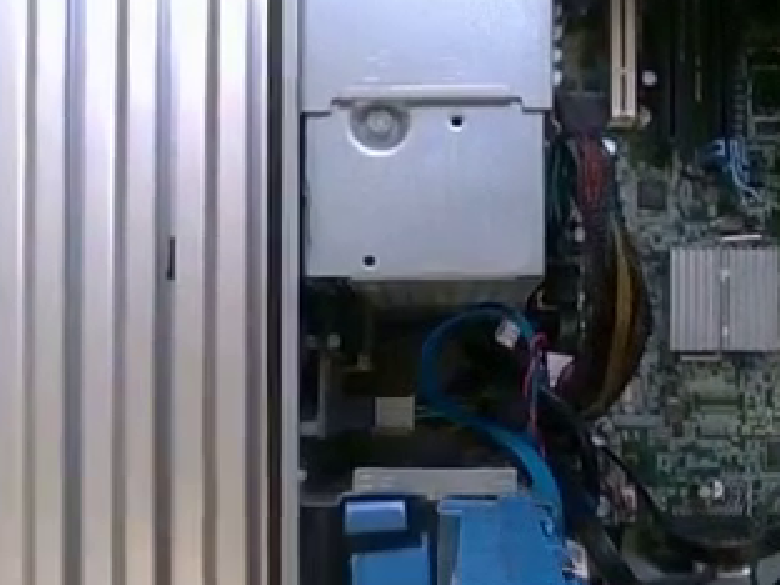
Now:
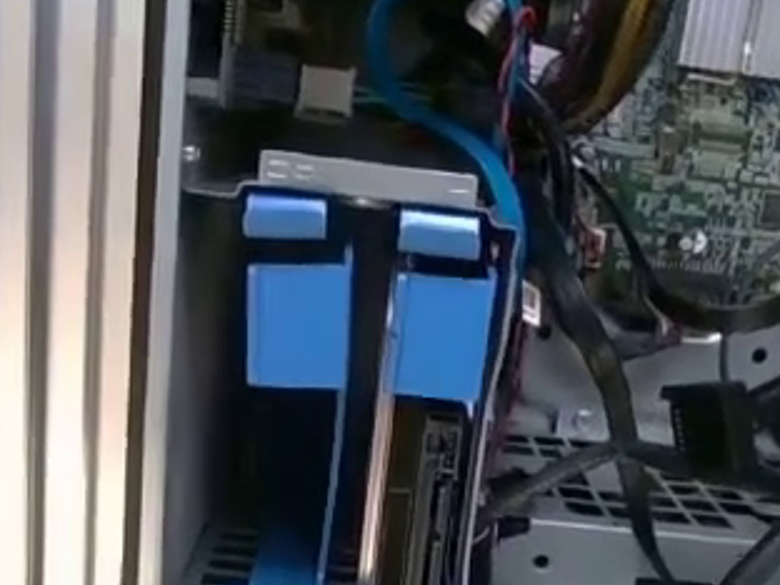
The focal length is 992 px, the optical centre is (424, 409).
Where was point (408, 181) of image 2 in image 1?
[465, 478]
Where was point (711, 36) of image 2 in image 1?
[693, 325]
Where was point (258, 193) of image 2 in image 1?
[354, 501]
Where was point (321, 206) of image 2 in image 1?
[401, 505]
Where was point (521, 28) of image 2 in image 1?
[536, 351]
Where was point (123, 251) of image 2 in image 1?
[233, 552]
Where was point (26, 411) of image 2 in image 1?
out of view
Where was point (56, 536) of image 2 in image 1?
out of view
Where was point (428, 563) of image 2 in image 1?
out of view
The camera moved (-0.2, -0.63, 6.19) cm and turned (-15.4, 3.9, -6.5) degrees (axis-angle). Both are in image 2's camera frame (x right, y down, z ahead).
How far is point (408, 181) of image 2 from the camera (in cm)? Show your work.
In image 1: (465, 478)
Lens distortion: small
With the camera's turn undone = (465, 478) rotated by (15.4, -3.9, 6.5) degrees = (404, 210)
Parallax in y = 210 - 181 = 29 px
Pixels from centre = 210 - 409 = -199 px
Depth = (focal length · move down - pixels from centre · move ahead) / parallax = (992 · (-0.63) - (-199) · 6.19) / 29 = (-624.96 - (-1231.81)) / 29 = 606.85 / 29 = 20.9 cm
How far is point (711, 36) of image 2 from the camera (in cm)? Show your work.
In image 1: (693, 325)
Lens distortion: small
With the camera's turn undone = (693, 325) rotated by (15.4, -3.9, 6.5) degrees = (658, 77)
Parallax in x = 658 - 711 = -53 px
Pixels from centre = 658 - 424 = 234 px
Depth = (focal length · move right - pixels from centre · move ahead) / parallax = (992 · (-0.2) - 234 · 6.19) / (-53) = (-198.4 - 1448.46) / (-53) = -1646.86 / (-53) = 31.1 cm
